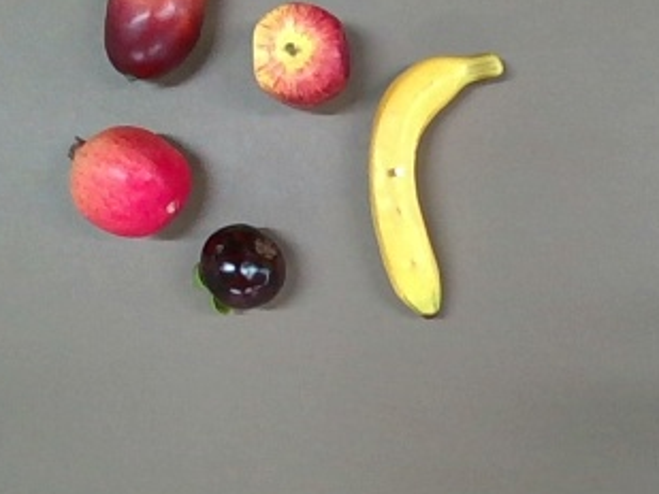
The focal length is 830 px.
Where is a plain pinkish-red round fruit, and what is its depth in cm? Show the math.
Location: (126, 179)
Endpoints: (69, 180), (190, 180)
Apparent size = 190 - 69 = 121 px
Actual size: about 8.0 cm
Distance = focal length * actual size / apparent size = 830 * 8.0 / 121 = 54.9 cm
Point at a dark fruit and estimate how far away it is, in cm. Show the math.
Location: (239, 269)
Endpoints: (221, 228), (260, 306)
Apparent size = sqrt((260 - 221)^2 + (306 - 228)^2) = 87 px
Actual size: about 6.1 cm
Distance = focal length * actual size / apparent size = 830 * 6.1 / 87 = 58.2 cm
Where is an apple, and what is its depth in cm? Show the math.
Location: (301, 62)
Endpoints: (301, 3), (301, 107)
Apparent size = 107 - 3 = 104 px
Actual size: about 6.9 cm
Distance = focal length * actual size / apparent size = 830 * 6.9 / 104 = 55.1 cm
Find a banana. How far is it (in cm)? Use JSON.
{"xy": [429, 84], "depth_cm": 57.7}
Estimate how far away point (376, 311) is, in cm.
61.5
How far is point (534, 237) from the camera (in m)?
0.609
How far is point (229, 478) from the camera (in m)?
0.624
